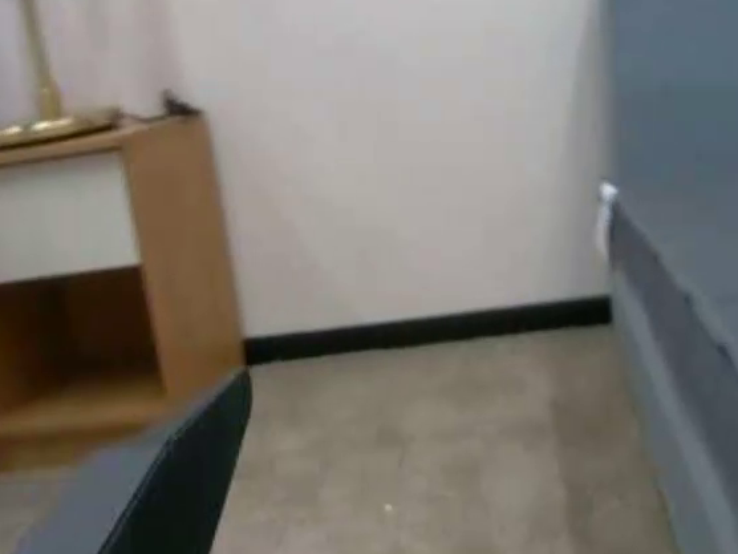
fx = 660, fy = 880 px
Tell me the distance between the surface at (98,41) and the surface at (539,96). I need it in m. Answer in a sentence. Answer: Going straight from the surface at (98,41) to the surface at (539,96) covers 0.9 m.
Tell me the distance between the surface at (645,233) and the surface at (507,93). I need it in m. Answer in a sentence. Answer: Going straight from the surface at (645,233) to the surface at (507,93) covers 0.6 m.
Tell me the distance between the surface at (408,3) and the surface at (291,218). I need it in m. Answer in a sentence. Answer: Going straight from the surface at (408,3) to the surface at (291,218) covers 0.4 m.
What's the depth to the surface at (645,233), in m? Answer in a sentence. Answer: The estimated depth of the surface at (645,233) from the camera is 0.7 m.
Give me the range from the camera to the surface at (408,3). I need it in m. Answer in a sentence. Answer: Looking through the camera, the surface at (408,3) is about 1.3 m away.
